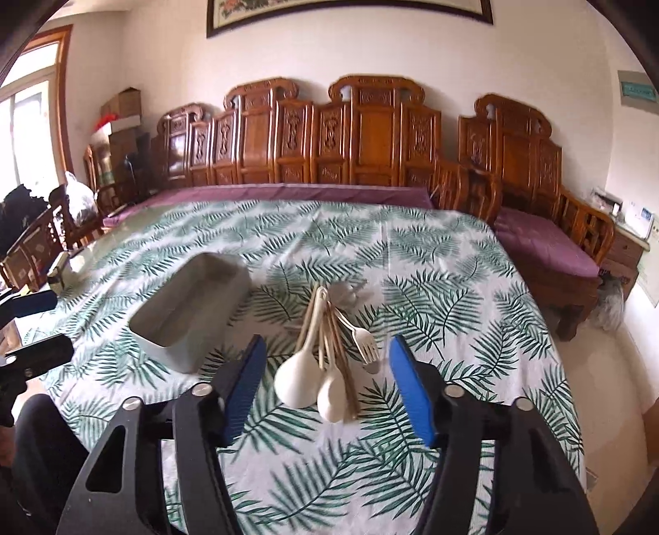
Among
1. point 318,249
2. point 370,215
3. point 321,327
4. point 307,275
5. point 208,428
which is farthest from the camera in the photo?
point 370,215

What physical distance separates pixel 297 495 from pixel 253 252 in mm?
457

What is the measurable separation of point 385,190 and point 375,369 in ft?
3.55

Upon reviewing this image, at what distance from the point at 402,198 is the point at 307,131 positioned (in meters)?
0.67

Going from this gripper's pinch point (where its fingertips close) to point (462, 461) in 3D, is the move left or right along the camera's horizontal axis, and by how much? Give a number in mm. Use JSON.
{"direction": "right", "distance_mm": 34}

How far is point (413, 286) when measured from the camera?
418mm

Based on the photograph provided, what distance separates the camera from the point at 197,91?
1.26m

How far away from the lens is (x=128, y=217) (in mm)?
826

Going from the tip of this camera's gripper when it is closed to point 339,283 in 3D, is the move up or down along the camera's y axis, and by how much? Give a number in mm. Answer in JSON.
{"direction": "up", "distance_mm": 28}

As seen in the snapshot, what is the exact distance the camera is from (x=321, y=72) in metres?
1.10

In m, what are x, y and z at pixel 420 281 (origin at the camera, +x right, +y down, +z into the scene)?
(0.164, 0.006, 0.429)

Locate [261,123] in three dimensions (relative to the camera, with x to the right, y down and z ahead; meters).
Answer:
(-0.402, -0.930, 1.290)

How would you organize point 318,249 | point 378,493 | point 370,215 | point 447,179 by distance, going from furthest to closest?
point 447,179
point 370,215
point 318,249
point 378,493

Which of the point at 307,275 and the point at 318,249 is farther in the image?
the point at 318,249

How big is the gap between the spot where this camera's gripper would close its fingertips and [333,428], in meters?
0.16

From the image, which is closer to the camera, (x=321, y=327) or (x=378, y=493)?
(x=378, y=493)

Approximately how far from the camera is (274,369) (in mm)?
294

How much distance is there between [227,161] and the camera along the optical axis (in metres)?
1.43

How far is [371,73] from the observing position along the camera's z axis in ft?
3.44

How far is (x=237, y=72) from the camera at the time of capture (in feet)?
3.82

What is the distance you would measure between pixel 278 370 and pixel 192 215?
700 millimetres

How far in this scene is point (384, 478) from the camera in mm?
181

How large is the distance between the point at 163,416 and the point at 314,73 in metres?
1.61

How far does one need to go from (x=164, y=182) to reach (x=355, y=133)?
4.879 feet

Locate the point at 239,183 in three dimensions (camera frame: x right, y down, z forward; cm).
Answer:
(-56.4, -60.1, 147.3)

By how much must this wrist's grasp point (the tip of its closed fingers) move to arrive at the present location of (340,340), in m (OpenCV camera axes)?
(0.015, 0.044, 0.191)

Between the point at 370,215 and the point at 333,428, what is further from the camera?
the point at 370,215
